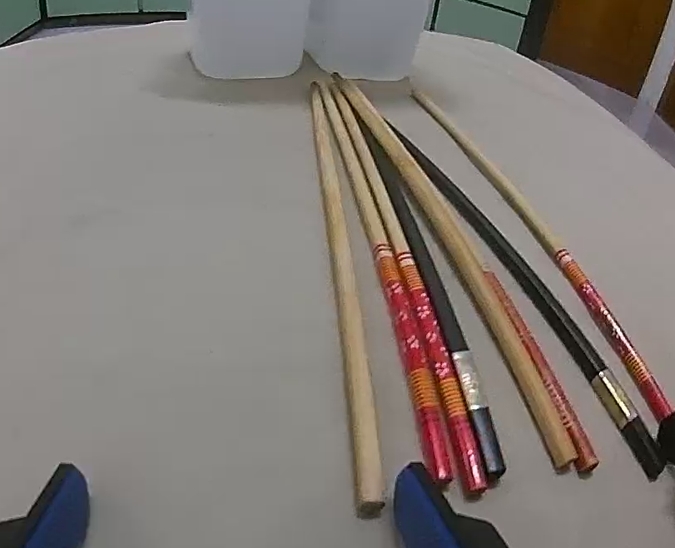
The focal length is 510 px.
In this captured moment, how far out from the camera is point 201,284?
0.523 feet

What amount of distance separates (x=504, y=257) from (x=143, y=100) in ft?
0.64

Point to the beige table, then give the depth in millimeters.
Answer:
(71,299), 146 millimeters

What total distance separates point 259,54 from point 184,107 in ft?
0.19

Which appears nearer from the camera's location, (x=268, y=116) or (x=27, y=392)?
(x=27, y=392)

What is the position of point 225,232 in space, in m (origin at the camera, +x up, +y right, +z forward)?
(0.015, -0.039, 0.180)

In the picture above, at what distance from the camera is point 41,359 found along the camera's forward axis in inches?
5.04

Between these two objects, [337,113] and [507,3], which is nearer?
[337,113]

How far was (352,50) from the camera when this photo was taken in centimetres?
29.4

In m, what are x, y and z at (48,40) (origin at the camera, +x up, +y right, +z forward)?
(0.193, -0.212, 0.324)

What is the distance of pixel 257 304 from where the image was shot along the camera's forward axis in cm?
15.8

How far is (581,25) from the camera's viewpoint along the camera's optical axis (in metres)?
2.33

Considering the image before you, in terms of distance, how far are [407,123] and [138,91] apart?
148mm

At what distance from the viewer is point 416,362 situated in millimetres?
148

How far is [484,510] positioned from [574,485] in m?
0.03

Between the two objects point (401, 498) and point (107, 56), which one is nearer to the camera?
point (401, 498)

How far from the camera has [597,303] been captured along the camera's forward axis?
7.30 inches

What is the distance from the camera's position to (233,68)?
275 mm
